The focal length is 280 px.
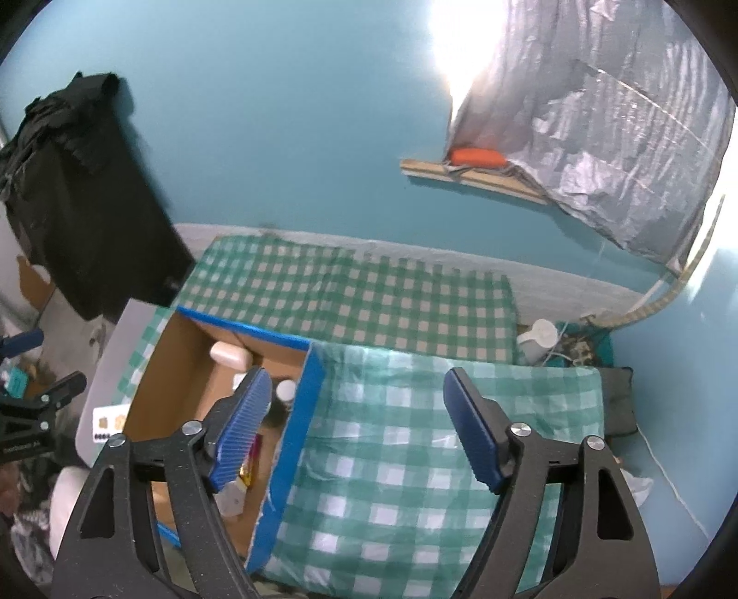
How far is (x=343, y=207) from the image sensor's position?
0.85 metres

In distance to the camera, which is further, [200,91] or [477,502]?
[200,91]

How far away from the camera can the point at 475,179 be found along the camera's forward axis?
0.62 metres

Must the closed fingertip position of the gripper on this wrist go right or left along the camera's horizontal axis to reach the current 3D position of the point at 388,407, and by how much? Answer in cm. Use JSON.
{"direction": "right", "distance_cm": 4.3}

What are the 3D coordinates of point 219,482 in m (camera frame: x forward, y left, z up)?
(0.062, 0.039, -0.053)

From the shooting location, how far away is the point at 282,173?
785 mm

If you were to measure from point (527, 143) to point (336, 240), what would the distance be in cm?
69.0

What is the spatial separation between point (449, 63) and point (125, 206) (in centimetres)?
116.3

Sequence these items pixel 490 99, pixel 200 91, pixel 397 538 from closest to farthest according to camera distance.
pixel 397 538 < pixel 490 99 < pixel 200 91

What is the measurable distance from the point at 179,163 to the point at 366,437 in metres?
1.03

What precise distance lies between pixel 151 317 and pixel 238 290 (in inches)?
18.30

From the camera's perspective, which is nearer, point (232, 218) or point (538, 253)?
point (538, 253)

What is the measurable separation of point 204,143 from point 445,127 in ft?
2.35

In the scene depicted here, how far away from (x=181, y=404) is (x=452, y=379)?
1.476ft

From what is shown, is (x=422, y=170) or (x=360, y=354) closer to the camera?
(x=360, y=354)

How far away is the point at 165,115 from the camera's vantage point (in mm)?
617

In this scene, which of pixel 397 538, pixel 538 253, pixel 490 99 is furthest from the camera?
pixel 538 253

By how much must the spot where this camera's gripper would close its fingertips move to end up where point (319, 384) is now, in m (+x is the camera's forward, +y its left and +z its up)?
(0.258, 0.054, -0.086)

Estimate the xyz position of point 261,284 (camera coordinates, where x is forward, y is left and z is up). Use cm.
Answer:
(94.8, 33.3, 4.6)

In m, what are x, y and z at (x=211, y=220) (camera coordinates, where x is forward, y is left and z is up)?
(1.029, 0.601, 0.321)

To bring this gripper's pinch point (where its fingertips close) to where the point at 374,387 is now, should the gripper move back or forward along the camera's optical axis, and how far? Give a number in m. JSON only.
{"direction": "forward", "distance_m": 0.269}

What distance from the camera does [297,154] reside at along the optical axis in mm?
714

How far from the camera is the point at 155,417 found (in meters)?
0.32

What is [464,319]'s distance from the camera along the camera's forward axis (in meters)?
0.83

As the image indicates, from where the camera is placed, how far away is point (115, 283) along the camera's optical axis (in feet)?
2.69

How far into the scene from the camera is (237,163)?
0.77m

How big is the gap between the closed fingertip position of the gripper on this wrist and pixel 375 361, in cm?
29.7
